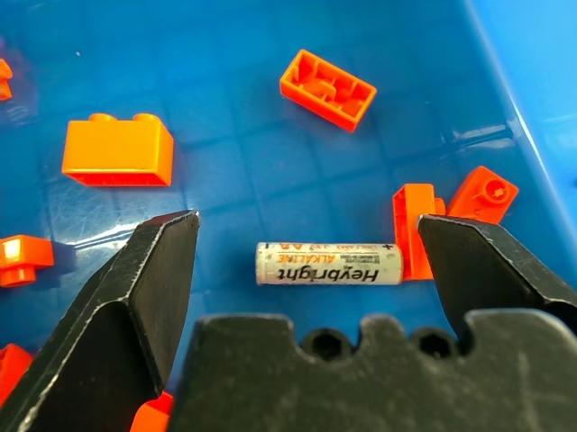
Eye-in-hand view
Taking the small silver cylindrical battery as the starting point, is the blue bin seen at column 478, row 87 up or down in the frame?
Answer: up
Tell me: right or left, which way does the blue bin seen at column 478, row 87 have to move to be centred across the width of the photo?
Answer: left
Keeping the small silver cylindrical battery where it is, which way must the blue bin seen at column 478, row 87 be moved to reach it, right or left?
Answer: left
